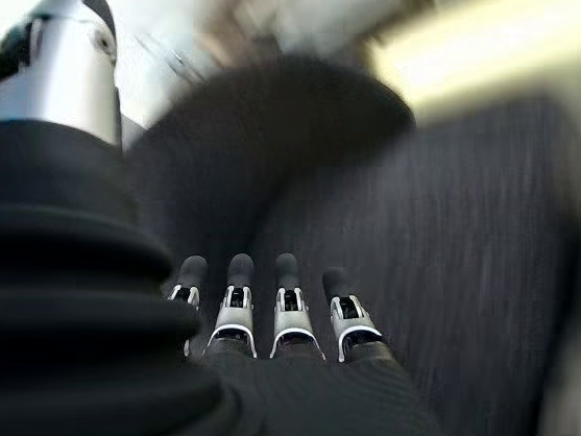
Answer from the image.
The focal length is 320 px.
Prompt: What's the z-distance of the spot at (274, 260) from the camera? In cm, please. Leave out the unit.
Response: 65.5

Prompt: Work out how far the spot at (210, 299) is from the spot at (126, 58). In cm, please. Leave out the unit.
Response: 139.3

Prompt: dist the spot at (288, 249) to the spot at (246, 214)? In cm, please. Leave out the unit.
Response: 19.7

